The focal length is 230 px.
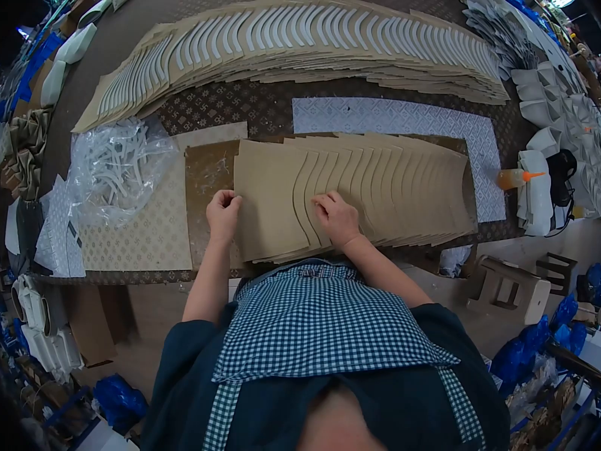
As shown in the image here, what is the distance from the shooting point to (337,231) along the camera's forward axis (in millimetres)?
465

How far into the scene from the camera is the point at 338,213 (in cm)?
45.8

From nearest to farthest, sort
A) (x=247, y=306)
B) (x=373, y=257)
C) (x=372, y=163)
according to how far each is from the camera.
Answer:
(x=247, y=306), (x=373, y=257), (x=372, y=163)

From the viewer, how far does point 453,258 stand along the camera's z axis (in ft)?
3.275

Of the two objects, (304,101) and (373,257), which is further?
(304,101)

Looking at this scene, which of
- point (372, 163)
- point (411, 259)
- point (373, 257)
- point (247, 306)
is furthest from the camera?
point (411, 259)

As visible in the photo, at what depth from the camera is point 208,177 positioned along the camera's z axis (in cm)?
53.9

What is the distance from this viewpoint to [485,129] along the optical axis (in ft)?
1.782

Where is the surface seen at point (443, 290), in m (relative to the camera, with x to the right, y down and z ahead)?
(0.993, 0.460, 1.333)

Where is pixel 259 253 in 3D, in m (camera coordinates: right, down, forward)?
(-0.096, 0.066, 0.532)

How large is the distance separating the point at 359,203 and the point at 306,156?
0.551ft

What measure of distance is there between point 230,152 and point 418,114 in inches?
20.84

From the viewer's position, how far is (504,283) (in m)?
1.287

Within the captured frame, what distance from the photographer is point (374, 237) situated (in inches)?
21.13

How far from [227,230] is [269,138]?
0.258 meters

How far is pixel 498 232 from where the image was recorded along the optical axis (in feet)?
1.843

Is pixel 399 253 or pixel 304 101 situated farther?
pixel 399 253

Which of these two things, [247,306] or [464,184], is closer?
[247,306]

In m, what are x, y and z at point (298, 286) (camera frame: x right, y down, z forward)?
(-0.003, 0.099, 0.367)

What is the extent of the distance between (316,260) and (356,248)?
8.9cm

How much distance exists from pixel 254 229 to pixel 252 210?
0.046 m

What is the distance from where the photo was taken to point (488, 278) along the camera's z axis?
1.175m

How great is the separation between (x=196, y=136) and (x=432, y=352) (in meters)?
0.666
